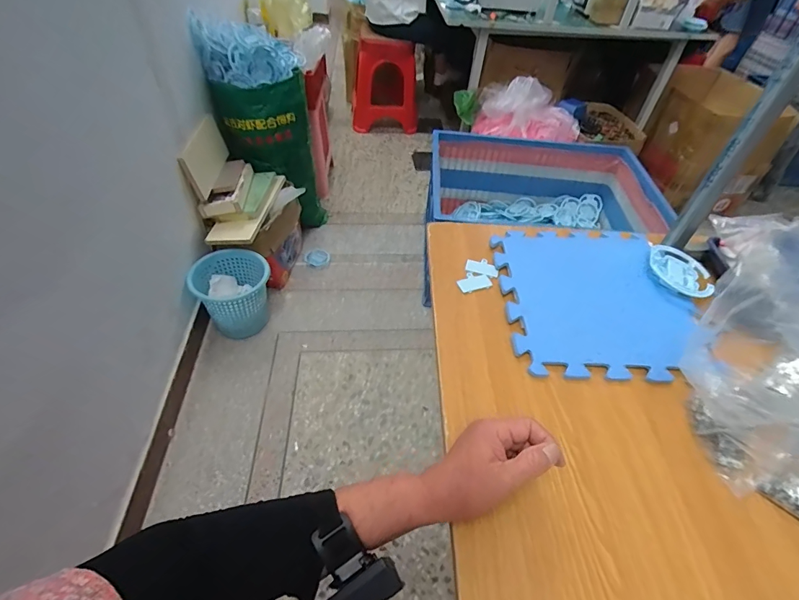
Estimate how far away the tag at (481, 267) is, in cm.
64.5
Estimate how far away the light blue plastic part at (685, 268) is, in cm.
62.8
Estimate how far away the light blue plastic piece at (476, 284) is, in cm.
62.4
